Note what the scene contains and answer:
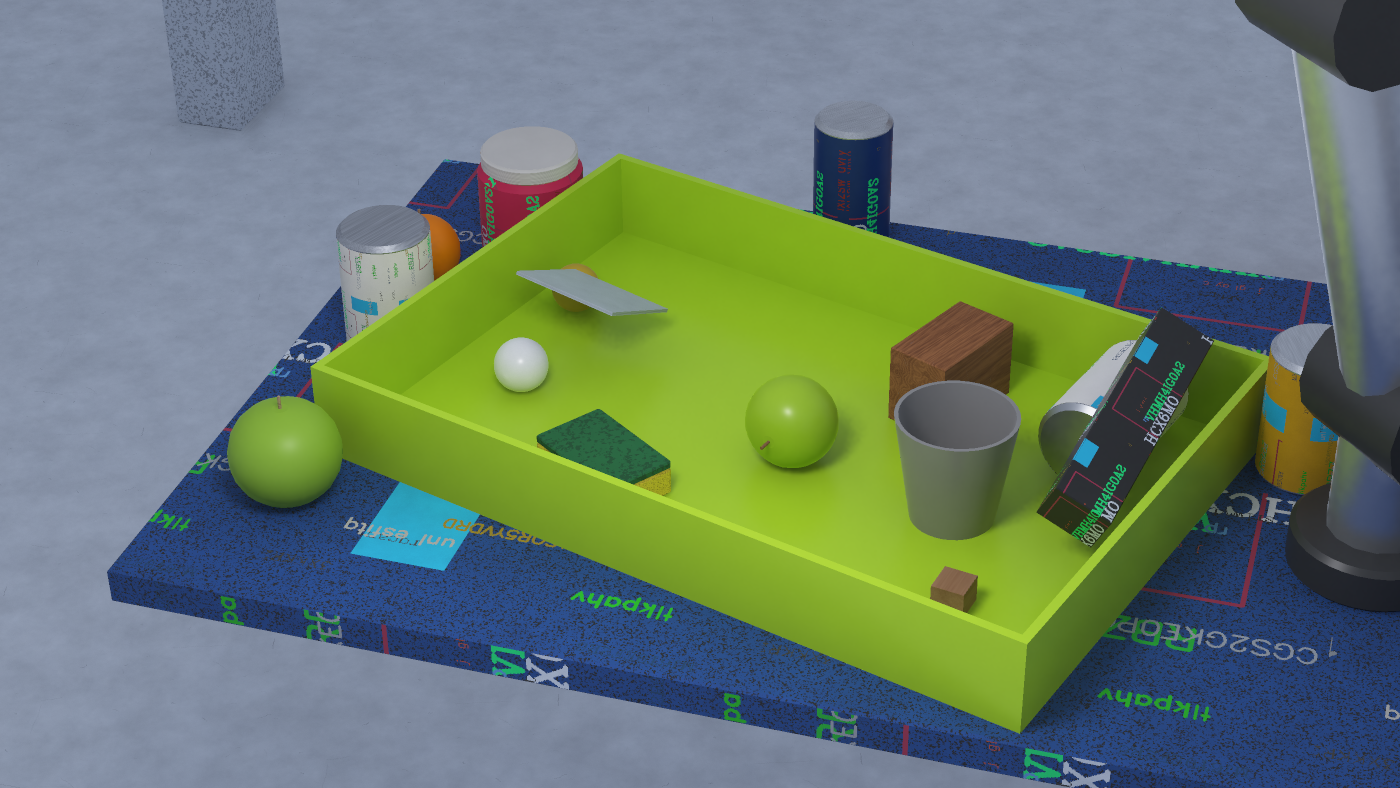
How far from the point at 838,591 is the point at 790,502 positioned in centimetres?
18.7

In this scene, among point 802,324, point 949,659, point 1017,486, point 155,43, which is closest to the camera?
point 949,659

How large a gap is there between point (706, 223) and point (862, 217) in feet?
0.432

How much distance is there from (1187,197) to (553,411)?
2.234m

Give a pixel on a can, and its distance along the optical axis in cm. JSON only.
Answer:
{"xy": [853, 165], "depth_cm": 211.2}

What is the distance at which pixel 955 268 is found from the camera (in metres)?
2.016

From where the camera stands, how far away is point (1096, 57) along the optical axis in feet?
14.490

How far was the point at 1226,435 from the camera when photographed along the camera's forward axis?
1845 mm

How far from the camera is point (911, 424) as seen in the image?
1840mm

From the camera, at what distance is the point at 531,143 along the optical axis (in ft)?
7.032

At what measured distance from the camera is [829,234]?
2073 millimetres

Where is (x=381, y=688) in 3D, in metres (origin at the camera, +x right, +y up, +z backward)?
(-0.379, -0.351, -3.024)

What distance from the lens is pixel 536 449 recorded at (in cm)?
180.3

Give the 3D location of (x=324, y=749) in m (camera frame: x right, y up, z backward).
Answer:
(-0.434, -0.411, -2.934)

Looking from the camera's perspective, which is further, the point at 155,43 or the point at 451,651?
the point at 155,43

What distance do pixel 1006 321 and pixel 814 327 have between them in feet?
0.609

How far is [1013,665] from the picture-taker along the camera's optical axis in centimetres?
163.2

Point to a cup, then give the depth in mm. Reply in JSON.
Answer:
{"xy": [949, 476], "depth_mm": 1787}

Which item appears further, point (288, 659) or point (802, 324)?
point (288, 659)
